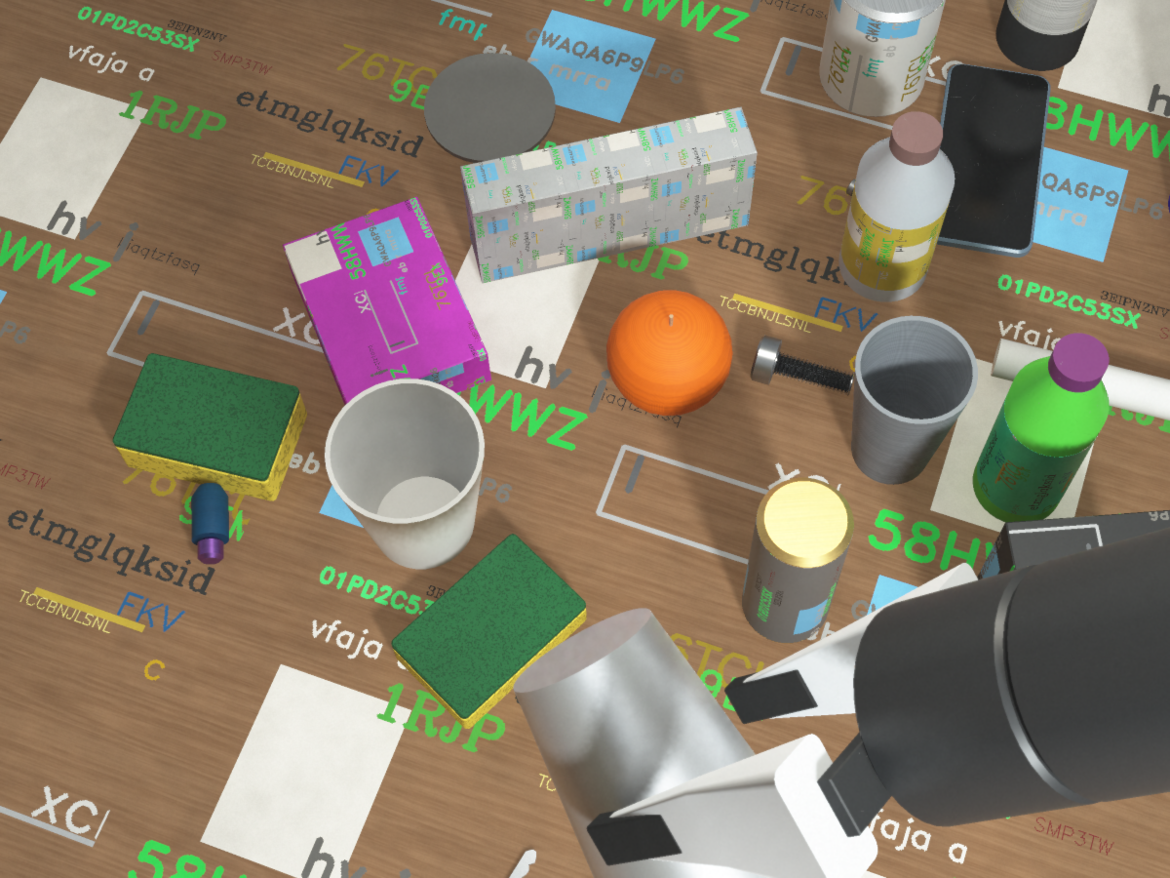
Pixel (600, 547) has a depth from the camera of 1088 mm.
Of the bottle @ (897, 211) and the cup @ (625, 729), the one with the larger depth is the bottle.
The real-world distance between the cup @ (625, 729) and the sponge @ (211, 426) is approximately 529 mm.
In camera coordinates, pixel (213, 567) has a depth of 1087 mm.
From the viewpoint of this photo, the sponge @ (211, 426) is 1088 mm away.
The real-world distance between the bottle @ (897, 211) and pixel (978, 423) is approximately 153 mm.
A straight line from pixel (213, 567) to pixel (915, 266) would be 484 mm long.
